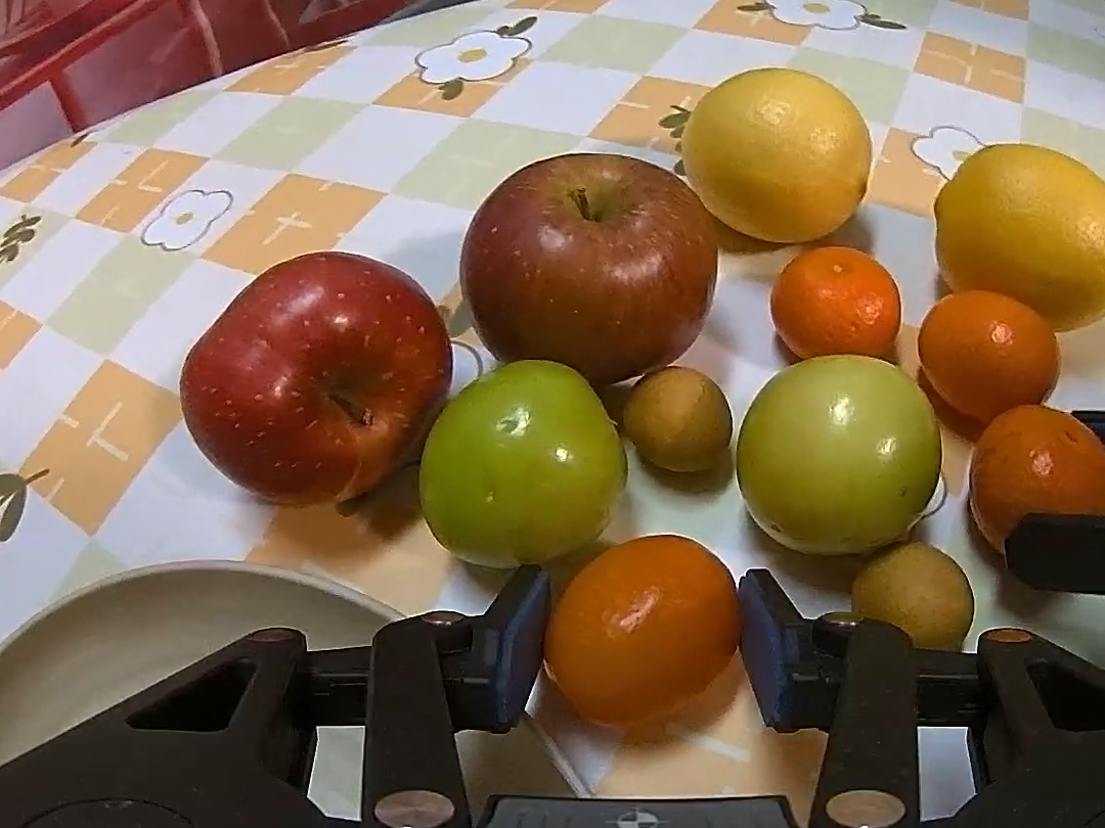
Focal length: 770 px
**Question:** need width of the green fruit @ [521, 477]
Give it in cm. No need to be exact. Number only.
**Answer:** 5

